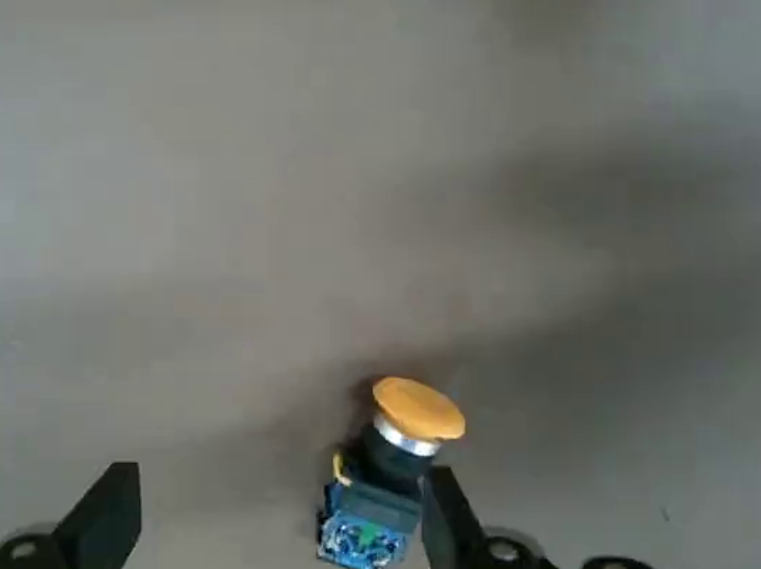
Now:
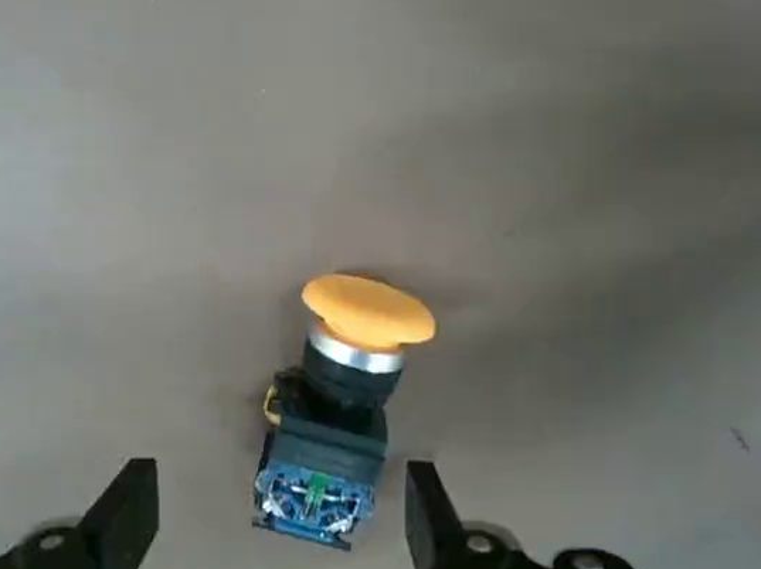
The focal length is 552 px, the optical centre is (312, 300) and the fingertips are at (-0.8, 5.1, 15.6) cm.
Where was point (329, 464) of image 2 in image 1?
[379, 516]
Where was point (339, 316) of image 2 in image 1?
[398, 410]
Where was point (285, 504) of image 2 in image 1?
[342, 543]
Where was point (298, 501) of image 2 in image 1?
[352, 542]
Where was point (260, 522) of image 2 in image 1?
[320, 556]
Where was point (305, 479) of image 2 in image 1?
[360, 525]
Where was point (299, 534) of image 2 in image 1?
[350, 566]
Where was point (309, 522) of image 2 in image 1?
[358, 558]
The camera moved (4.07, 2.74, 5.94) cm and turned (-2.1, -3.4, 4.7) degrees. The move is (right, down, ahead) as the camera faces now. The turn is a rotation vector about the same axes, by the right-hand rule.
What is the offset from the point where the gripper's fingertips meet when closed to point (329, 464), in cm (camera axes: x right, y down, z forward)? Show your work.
Match in image 1: (379, 516)
Lens distortion: small
With the camera's turn undone = (379, 516) rotated by (2.1, 3.4, -4.7) degrees = (428, 488)
Disparity in x = 428 − 329 = 99 px
Pixels from centre = 428 − 312 = 116 px
Depth = (focal length × move right − pixels from centre × move ahead) / disparity = (552 × 4.07 − 116 × 5.94) / 99 = (2246.64 − 689.04) / 99 = 1557.6 / 99 = 15.7 cm
Right of the camera = (x − centre x) × depth / focal length = (329 − 312) × 15.7 / 552 = 0.5 cm
Down from the camera = (y − centre y) × depth / focal length = (464 − 300) × 15.7 / 552 = 4.7 cm
From the fingertips = (right, down, depth) − fingertips = (0.5, 4.7, 15.7) − (-0.8, 5.1, 15.6) = (1.3, -0.4, 0.1) cm
Between the fingers? yes
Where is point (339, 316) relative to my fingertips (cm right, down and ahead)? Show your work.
Match in image 1: (398, 410)
Lens distortion: small
With the camera's turn undone = (398, 410) rotated by (2.1, 3.4, -4.7) degrees = (439, 381)
Disparity in x = 439 − 339 = 100 px
Pixels from centre = 439 − 312 = 127 px
Depth = (focal length × move right − pixels from centre × move ahead) / disparity = (552 × 4.07 − 127 × 5.94) / 100 = (2246.64 − 754.38) / 100 = 1492.26 / 100 = 14.9 cm
Right of the camera = (x − centre x) × depth / focal length = (339 − 312) × 14.9 / 552 = 0.7 cm
Down from the camera = (y − centre y) × depth / focal length = (316 − 300) × 14.9 / 552 = 0.4 cm
From the fingertips = (right, down, depth) − fingertips = (0.7, 0.4, 14.9) − (-0.8, 5.1, 15.6) = (1.5, -4.7, -0.7) cm
Between the fingers? no
